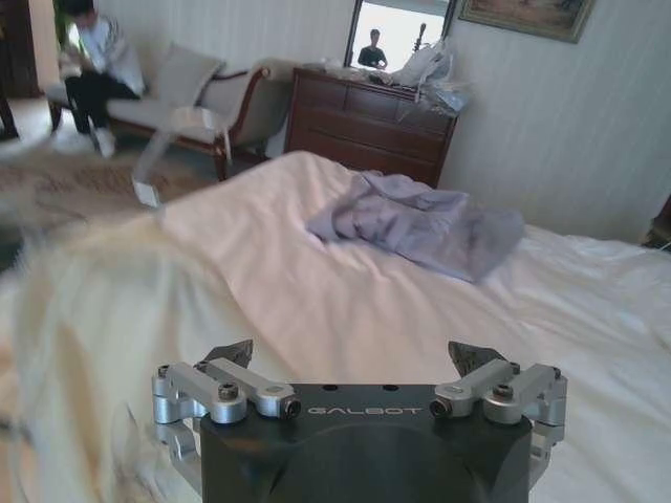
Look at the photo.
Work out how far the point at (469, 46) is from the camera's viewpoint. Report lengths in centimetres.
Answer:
Roughly 288.4 centimetres from the viewpoint.
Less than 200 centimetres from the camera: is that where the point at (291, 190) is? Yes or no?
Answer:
Yes.
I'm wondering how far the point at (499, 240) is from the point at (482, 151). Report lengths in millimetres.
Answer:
Somewhere around 2258 millimetres.
